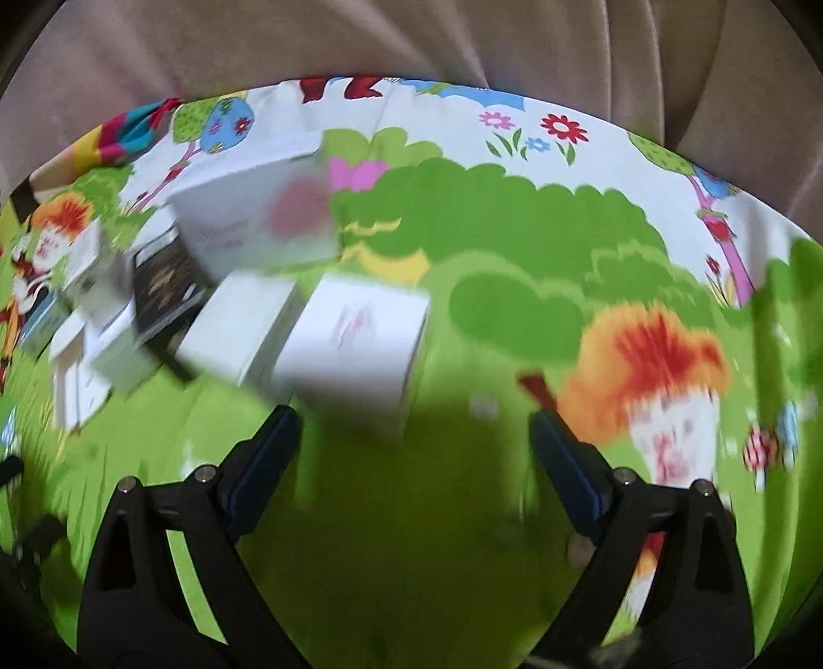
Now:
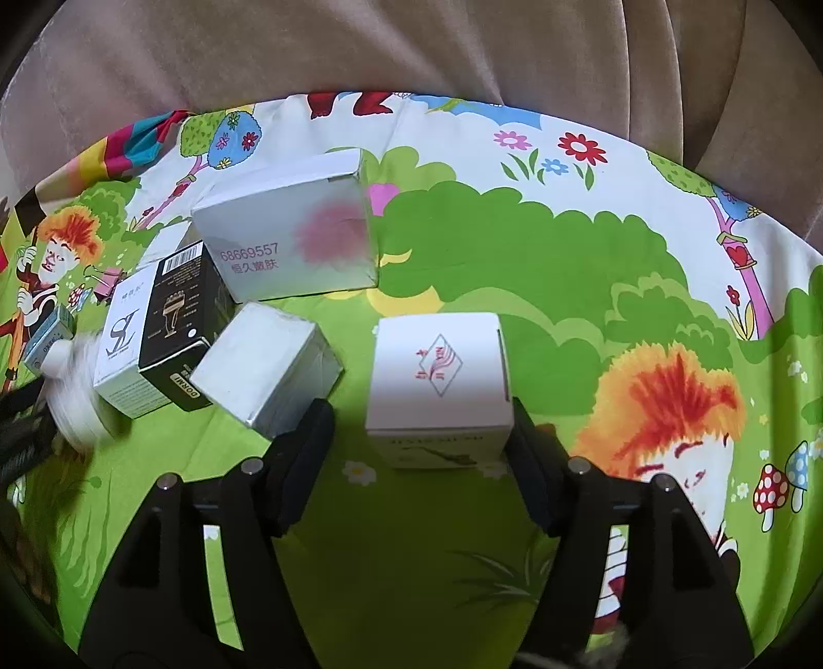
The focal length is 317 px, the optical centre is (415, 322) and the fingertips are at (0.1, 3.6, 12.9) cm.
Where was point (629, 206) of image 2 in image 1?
[609, 180]
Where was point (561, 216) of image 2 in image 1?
[544, 189]
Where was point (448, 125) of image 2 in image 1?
[436, 107]
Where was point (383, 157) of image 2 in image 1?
[373, 137]
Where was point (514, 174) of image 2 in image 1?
[498, 151]
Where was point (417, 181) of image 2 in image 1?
[406, 158]
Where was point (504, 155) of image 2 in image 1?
[488, 134]
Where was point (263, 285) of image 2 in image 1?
[240, 260]
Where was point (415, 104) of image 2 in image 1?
[404, 88]
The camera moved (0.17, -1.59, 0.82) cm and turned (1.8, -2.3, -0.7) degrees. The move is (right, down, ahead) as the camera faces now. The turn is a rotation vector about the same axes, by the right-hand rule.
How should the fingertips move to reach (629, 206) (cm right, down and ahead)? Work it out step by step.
Match in image 1: (609, 180)
Lens distortion: too large to triangulate
Depth by eye: about 18.4 cm
Right of the camera: about 15.9 cm
Down from the camera: about -8.7 cm
From the fingertips = (right, down, depth) - fingertips = (15.9, -8.7, 18.4) - (0.1, 3.6, 12.9) = (15.8, -12.3, 5.5) cm
Would closing now pinch that exact spot? no
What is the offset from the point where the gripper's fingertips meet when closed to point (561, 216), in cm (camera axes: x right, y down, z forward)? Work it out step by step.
Match in image 1: (544, 189)
Lens distortion: too large to triangulate
Depth by eye: about 18.8 cm
Right of the camera: about 9.9 cm
Down from the camera: about -7.1 cm
From the fingertips = (right, down, depth) - fingertips = (9.9, -7.1, 18.8) - (0.1, 3.6, 12.9) = (9.8, -10.7, 5.9) cm
Would closing now pinch that exact spot? no
